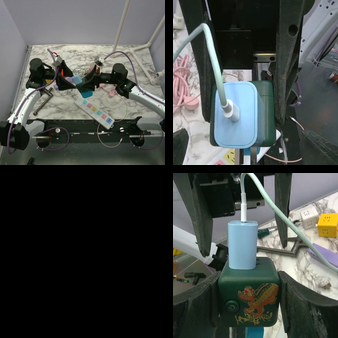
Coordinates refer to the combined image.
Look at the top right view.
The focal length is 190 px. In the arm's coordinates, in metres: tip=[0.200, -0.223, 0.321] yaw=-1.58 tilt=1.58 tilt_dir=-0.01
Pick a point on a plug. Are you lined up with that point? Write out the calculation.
Plug: at (234, 114)
Going straight down, the gripper lands at: (244, 135)
Offset right in the image ≈ -0.017 m
Offset up in the image ≈ -0.014 m (as if seen from straight overhead; perspective puts the point's pixel above the landing spot)
Image right, in the arm's axes = (cos(yaw), sin(yaw)) = (cos(-1.58), sin(-1.58)) = (-0.009, -1.000)
Image up, in the arm's axes = (-sin(yaw), cos(yaw)) = (1.000, -0.009)
Move = offset right × image right + offset up × image up = -0.017 × (-0.009, -1.000) + (-0.014) × (1.000, -0.009) = (-0.014, 0.017) m
Target = tip + move = (0.200, -0.223) + (-0.014, 0.017) = (0.186, -0.206) m
Distance to move = √((-0.014)² + 0.017²) = 0.022 m
Lined up (within 0.02 m)? 0.022 ≥ 0.02, so no
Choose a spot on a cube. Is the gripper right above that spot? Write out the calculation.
Cube: at (265, 109)
Going straight down, the gripper lands at: (244, 135)
Offset right in the image ≈ 0.015 m
Offset up in the image ≈ 0.022 m
Image right, in the arm's axes = (cos(yaw), sin(yaw)) = (cos(-1.58), sin(-1.58)) = (-0.009, -1.000)
Image up, in the arm's axes = (-sin(yaw), cos(yaw)) = (1.000, -0.009)
Move = offset right × image right + offset up × image up = 0.015 × (-0.009, -1.000) + 0.022 × (1.000, -0.009) = (0.022, -0.015) m
Target = tip + move = (0.200, -0.223) + (0.022, -0.015) = (0.222, -0.238) m
Distance to move = √(0.022² + (-0.015)²) = 0.027 m
Lined up (within 0.02 m)? 0.027 ≥ 0.02, so no
